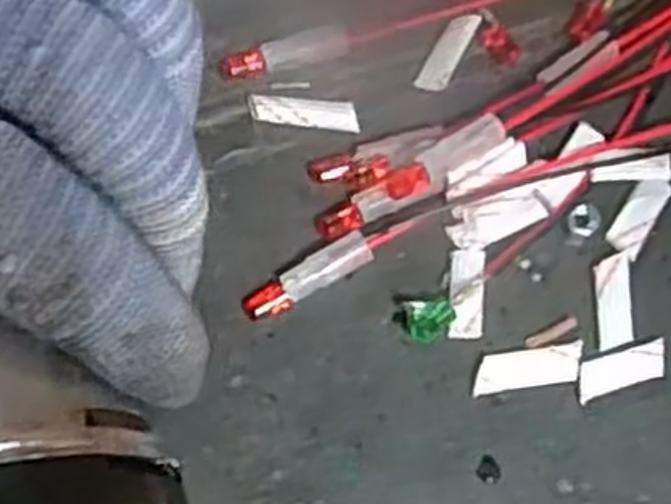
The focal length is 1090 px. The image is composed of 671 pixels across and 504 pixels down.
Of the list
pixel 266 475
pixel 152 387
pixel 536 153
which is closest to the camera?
pixel 152 387

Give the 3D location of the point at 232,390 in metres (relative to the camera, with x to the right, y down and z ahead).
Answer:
(-0.020, 0.027, 0.211)

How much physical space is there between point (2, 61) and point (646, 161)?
0.449ft

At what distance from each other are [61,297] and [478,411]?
96mm

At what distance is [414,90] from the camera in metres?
0.236

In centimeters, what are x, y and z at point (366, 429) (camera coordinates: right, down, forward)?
(0.6, 3.4, 21.0)

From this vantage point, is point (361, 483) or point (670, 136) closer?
point (361, 483)

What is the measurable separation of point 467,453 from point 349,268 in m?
0.043

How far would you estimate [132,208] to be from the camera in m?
0.158

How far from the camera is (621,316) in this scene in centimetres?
21.8

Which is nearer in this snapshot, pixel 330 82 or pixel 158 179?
pixel 158 179

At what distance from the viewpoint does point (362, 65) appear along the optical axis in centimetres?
23.7

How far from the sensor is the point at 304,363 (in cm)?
21.3

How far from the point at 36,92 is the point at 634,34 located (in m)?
0.143

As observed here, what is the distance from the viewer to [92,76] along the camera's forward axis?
149 mm

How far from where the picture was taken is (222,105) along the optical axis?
0.233 metres

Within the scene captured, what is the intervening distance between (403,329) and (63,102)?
0.092 m

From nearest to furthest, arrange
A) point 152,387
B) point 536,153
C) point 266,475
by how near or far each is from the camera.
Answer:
point 152,387 < point 266,475 < point 536,153

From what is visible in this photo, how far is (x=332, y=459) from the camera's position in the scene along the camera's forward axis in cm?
20.7

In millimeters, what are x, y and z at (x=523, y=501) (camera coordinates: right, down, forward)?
(36, 47, 206)

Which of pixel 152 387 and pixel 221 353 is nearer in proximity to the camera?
pixel 152 387

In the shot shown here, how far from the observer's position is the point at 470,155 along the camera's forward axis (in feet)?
0.728
